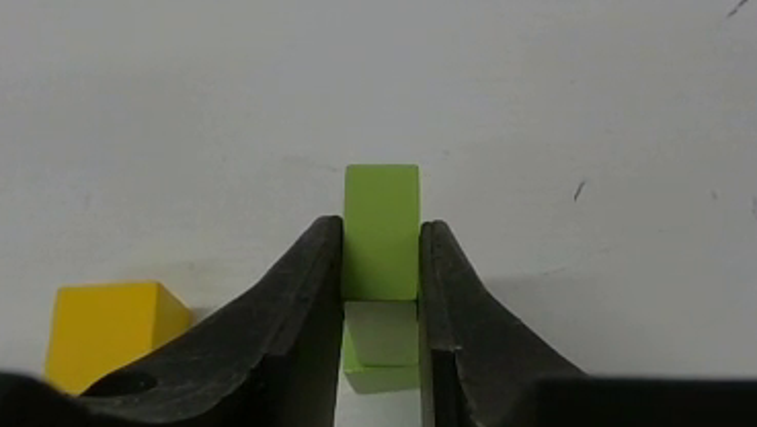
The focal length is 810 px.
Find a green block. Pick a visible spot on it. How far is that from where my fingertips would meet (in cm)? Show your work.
Where the fingertips would meet: pixel (380, 241), depth: about 14.9 cm
Green block: pixel (382, 193), depth: about 13.9 cm
Forward = object depth - fingertip depth = 13.9 - 14.9 = -1.0 cm
Right of the fingertips: about 0.1 cm
Down from the fingertips: about -0.9 cm
Total distance = sqrt(forward^2 + right^2 + down^2) = sqrt((-1.0)^2 + 0.1^2 + (-0.9)^2) = 1.3 cm
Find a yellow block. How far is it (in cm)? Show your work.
Pixel: (109, 327)
Edge pixels: (47, 354), (162, 287)
Apparent size = sqrt((162 - 47)^2 + (354 - 287)^2) = 133 px
Real size: about 2.9 cm
Distance from the camera = focal length * real size / apparent size = 810 * 2.9 / 133 = 17.7 cm
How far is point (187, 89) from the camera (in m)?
0.242
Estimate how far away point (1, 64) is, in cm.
25.1
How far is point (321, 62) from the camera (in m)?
0.243
